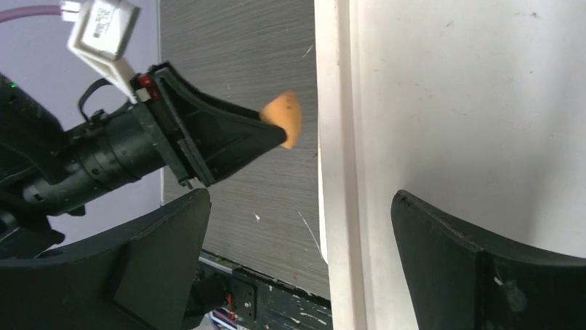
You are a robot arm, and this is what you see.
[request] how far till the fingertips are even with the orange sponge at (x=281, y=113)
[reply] 13.8cm
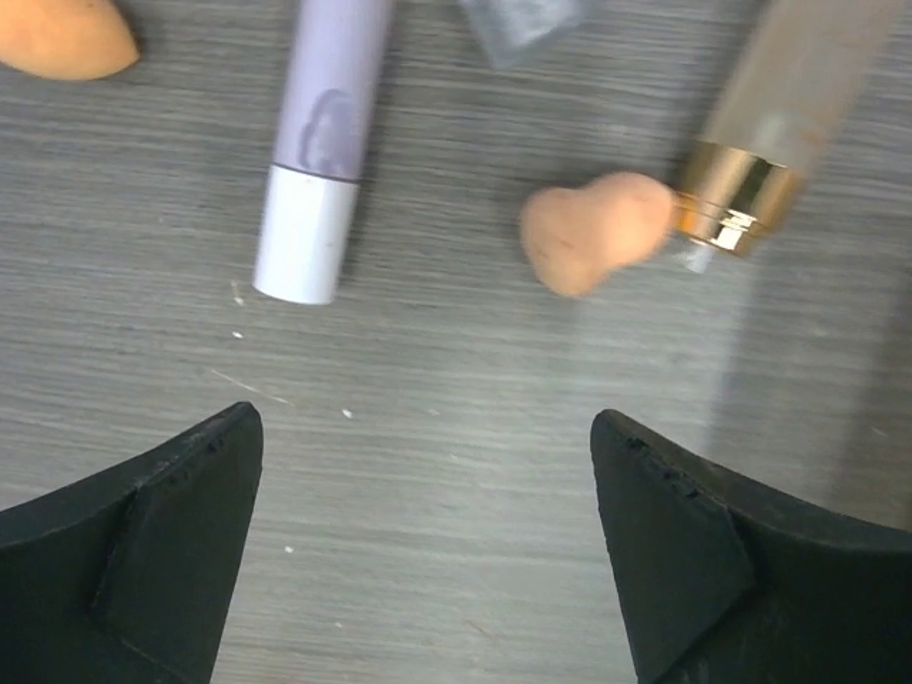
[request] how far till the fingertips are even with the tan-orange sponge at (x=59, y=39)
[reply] 12.0cm
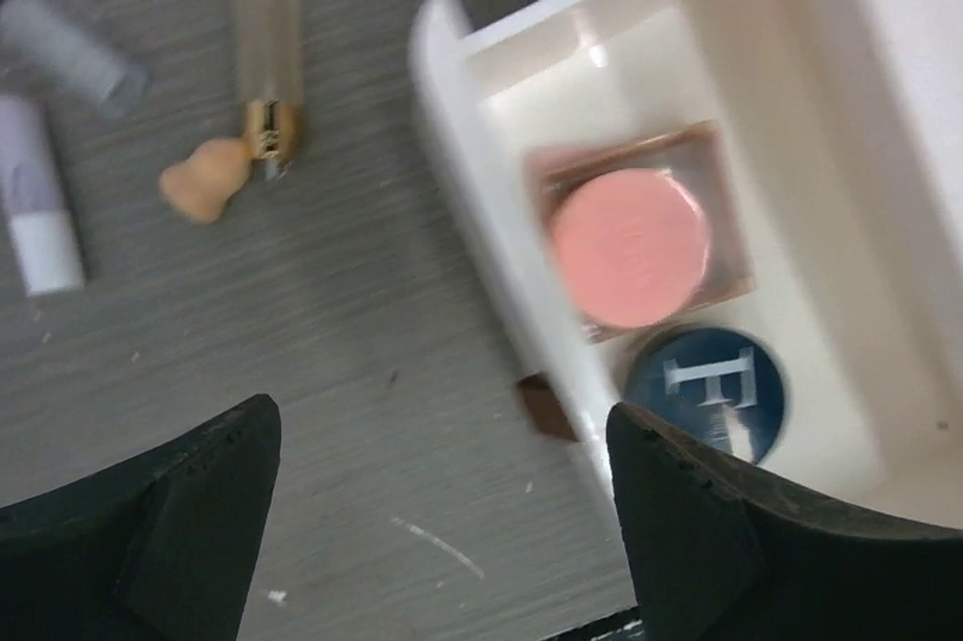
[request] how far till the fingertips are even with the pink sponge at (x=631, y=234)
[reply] 7.9cm
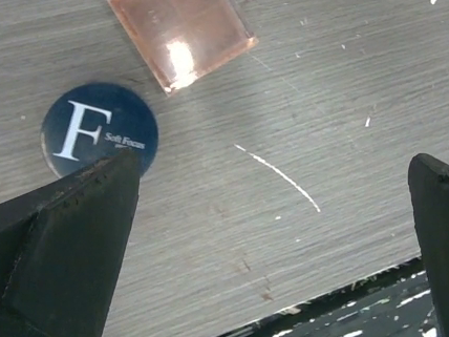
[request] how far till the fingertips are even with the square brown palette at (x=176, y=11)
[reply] 14.0cm
